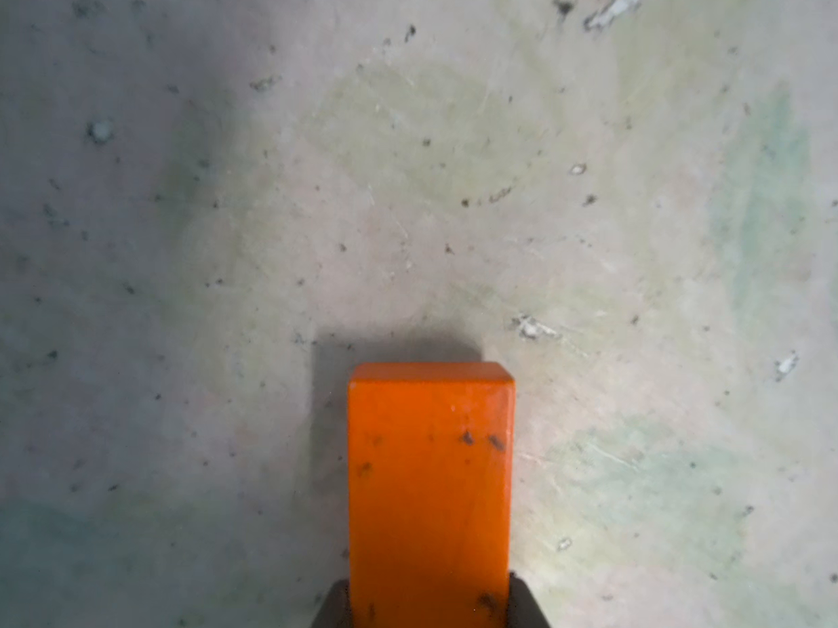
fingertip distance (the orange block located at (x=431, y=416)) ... 4.1 cm
